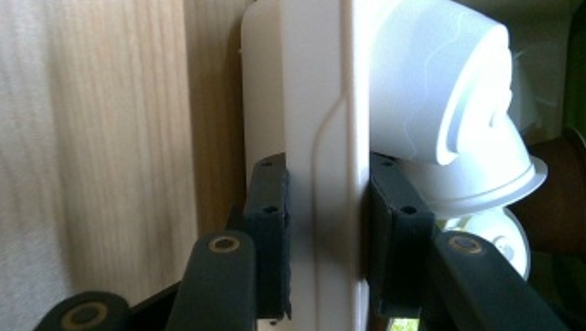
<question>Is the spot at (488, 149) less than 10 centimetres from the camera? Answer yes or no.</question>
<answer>No</answer>
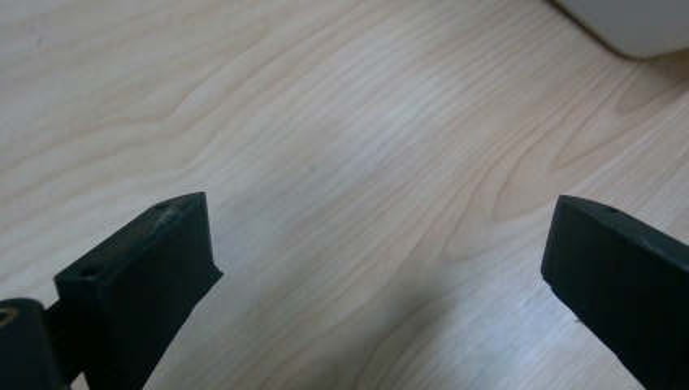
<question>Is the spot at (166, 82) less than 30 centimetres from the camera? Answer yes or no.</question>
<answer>Yes</answer>
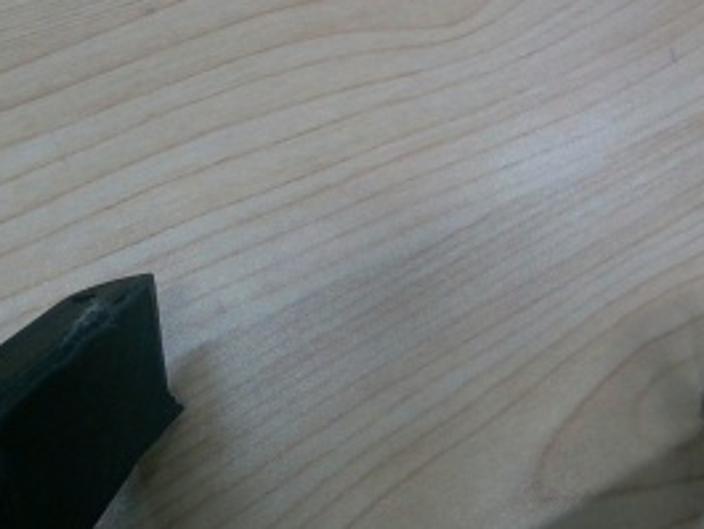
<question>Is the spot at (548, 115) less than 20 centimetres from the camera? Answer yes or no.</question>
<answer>Yes</answer>
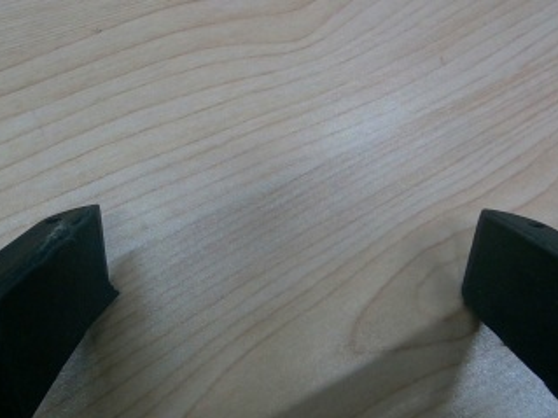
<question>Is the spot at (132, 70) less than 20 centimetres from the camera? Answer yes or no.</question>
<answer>Yes</answer>
